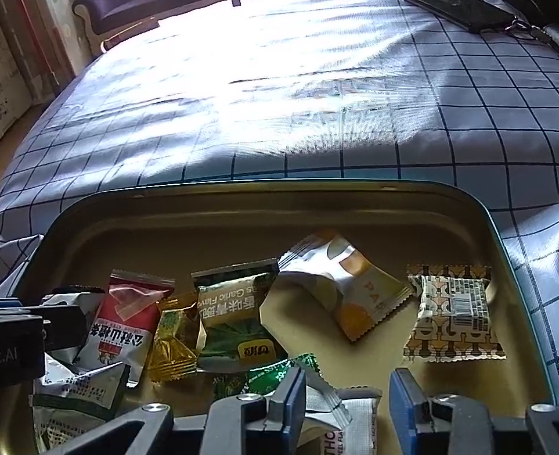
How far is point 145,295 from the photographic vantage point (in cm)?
24.7

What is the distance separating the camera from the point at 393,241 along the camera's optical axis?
25.5 cm

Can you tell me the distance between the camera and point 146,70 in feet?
1.625

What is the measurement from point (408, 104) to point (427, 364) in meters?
0.205

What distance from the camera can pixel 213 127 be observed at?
0.346 metres

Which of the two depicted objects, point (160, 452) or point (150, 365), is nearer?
point (160, 452)

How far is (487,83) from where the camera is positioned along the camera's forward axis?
32.3 centimetres

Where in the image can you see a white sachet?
(354, 451)

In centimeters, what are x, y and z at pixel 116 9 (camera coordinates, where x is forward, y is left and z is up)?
(239.8, 108.6, 140.9)

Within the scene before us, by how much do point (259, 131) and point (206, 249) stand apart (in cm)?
10.4

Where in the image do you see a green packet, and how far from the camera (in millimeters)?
[235,323], 205 millimeters

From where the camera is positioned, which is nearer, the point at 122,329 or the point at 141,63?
the point at 122,329

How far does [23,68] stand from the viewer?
2.351 meters

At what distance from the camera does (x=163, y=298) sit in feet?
0.807

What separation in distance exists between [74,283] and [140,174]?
0.316ft

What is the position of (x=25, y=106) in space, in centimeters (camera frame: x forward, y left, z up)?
(246.2, 172.0, 84.3)

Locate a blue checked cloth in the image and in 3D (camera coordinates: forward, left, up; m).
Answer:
(342, 90), at (0.349, -0.050, 0.115)

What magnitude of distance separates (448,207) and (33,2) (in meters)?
2.802

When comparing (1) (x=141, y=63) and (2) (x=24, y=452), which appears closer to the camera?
(2) (x=24, y=452)

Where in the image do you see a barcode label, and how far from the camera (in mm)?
(460, 317), 194 mm

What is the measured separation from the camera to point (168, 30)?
0.590m

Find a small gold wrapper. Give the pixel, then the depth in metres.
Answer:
[171, 346], 0.208 metres

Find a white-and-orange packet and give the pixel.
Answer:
[348, 288]
